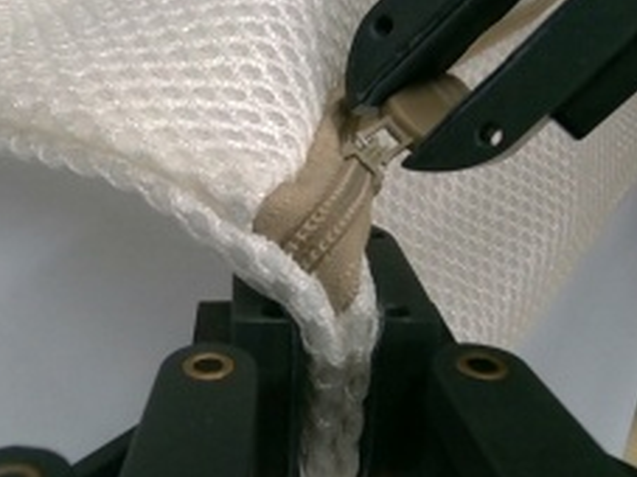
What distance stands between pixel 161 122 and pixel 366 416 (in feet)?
0.153

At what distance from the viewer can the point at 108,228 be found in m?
0.127

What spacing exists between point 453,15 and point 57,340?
0.289ft

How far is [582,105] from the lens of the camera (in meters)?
0.086

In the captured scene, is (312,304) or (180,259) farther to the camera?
(180,259)

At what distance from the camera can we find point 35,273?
11.5 centimetres

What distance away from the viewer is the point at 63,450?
10.3cm

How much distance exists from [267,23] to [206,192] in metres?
0.030

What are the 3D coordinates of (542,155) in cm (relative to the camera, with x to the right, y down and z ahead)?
(6.0, -2.2, 17.2)

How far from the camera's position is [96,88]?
0.080 m

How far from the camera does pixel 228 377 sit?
0.064 metres

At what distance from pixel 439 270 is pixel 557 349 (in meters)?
0.044

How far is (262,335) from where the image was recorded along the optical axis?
73 millimetres

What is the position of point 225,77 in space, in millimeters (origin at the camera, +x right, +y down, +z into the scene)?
(-13, -23, 86)

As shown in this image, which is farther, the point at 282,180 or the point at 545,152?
the point at 545,152

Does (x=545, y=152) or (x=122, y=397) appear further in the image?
(x=545, y=152)

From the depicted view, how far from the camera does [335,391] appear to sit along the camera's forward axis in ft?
0.254

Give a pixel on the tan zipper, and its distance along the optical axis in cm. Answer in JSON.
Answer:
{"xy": [326, 217], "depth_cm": 8.3}
